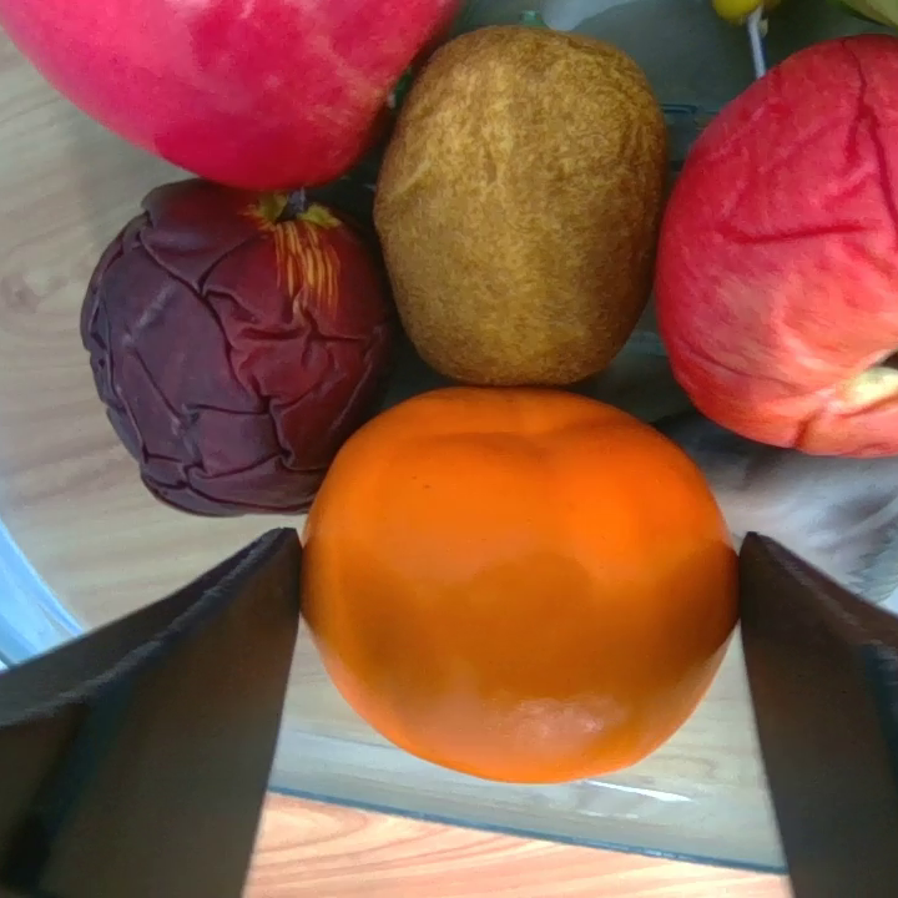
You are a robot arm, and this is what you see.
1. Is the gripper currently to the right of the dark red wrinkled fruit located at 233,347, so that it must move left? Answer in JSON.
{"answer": true}
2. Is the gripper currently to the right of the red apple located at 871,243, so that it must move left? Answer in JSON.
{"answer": false}
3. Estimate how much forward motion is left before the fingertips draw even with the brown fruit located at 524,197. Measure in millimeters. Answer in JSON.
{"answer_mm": 42}
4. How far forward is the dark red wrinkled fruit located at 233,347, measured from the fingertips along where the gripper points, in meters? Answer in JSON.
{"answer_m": 0.030}
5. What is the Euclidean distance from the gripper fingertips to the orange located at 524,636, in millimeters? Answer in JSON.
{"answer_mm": 28}
